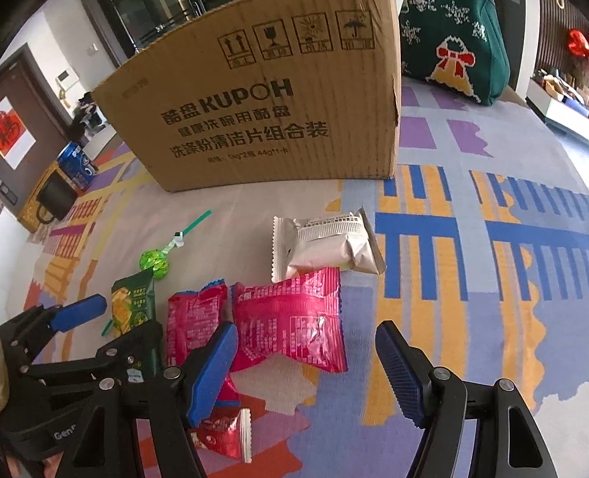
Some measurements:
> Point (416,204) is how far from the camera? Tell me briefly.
The photo places point (416,204) at a depth of 162 mm.
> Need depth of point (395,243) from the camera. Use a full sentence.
Relative to the camera, point (395,243) sits at a depth of 150 mm.
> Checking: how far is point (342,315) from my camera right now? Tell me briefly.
The camera sees point (342,315) at a depth of 135 mm.
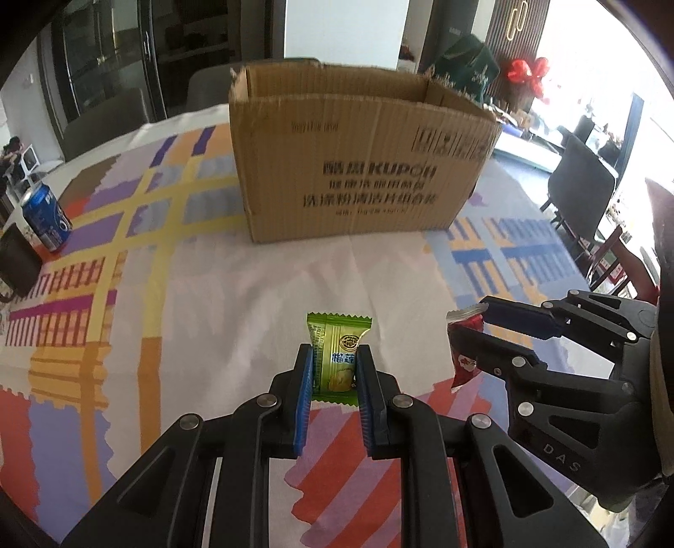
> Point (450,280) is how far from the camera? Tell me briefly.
The photo places point (450,280) at a depth of 251 mm.
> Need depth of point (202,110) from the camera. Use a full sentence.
Relative to the camera, point (202,110) sits at a depth of 490 mm.
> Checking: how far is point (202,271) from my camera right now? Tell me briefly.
The camera sees point (202,271) at a depth of 231 mm.
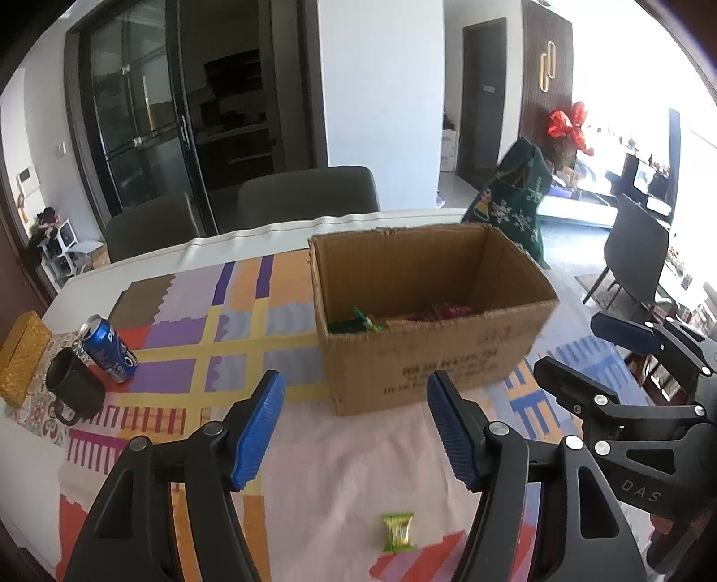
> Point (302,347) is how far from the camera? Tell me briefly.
The photo places point (302,347) at a depth of 374 mm.
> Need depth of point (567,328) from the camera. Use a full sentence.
Relative to the camera, point (567,328) sits at a depth of 370 mm.
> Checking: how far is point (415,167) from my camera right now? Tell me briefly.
The camera sees point (415,167) at a depth of 1322 mm.
